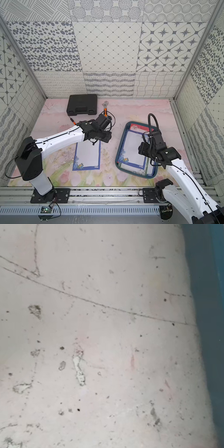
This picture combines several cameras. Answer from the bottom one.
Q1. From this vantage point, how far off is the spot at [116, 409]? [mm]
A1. Around 208 mm.

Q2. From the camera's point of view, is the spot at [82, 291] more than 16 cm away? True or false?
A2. true

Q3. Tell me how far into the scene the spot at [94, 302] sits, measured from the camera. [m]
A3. It's about 0.209 m away.

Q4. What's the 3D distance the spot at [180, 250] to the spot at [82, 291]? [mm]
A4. roughly 79 mm

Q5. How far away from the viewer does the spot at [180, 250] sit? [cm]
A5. 22.2 cm, roughly.

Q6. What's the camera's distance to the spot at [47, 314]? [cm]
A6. Its depth is about 20.3 cm.

